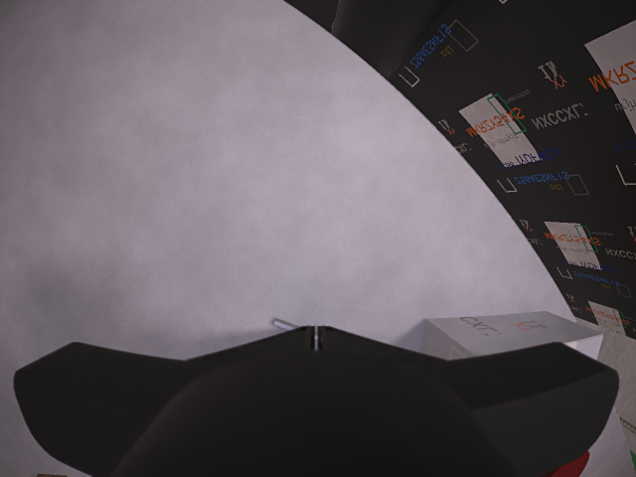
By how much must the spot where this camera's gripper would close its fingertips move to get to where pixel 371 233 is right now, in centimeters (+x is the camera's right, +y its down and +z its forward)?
(2.5, -4.4, 0.3)

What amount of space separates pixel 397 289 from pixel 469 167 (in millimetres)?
71

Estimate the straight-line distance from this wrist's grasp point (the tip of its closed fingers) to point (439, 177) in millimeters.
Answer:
92

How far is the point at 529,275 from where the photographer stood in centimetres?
14.7

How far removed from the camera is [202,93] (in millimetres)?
122

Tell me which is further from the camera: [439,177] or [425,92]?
[425,92]

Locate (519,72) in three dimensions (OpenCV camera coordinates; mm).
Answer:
(323, -267, 366)

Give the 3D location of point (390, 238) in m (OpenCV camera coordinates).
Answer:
(0.033, 0.000, 0.136)

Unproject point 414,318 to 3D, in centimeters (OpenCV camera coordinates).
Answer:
(4.7, 3.9, 14.1)

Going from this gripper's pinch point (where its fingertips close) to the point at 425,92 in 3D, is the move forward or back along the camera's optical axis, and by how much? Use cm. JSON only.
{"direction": "forward", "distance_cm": 48.5}

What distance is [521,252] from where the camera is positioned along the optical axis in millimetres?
145

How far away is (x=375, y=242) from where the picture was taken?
136 millimetres

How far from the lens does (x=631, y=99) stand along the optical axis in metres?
0.22

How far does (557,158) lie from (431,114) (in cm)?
32.9

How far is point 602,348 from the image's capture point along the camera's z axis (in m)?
0.92

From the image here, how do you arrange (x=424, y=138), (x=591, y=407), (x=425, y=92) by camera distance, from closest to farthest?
1. (x=591, y=407)
2. (x=424, y=138)
3. (x=425, y=92)

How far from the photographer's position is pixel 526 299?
5.84 inches

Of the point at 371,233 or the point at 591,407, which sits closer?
the point at 591,407

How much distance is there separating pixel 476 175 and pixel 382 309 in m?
0.08

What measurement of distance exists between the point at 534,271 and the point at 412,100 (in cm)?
65.6

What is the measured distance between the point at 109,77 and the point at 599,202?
0.71 meters

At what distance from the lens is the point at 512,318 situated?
13.9 cm

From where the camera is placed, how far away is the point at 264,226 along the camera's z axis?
0.428 feet

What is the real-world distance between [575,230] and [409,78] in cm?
52.7

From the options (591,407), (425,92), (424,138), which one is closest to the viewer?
(591,407)
